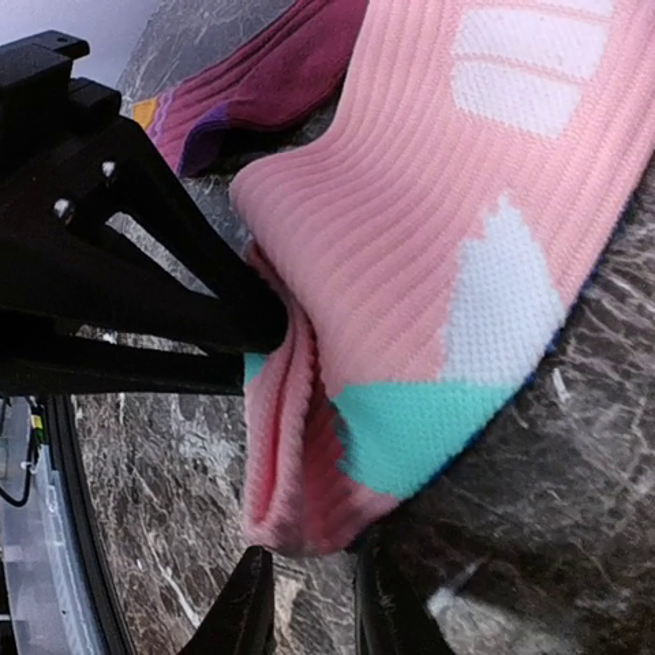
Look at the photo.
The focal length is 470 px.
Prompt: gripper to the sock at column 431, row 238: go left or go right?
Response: Right

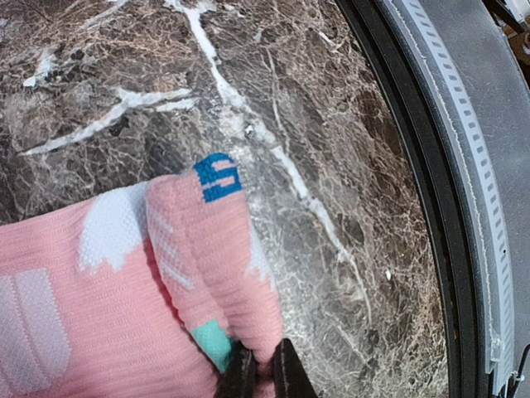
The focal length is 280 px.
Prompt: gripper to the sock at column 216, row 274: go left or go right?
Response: Left

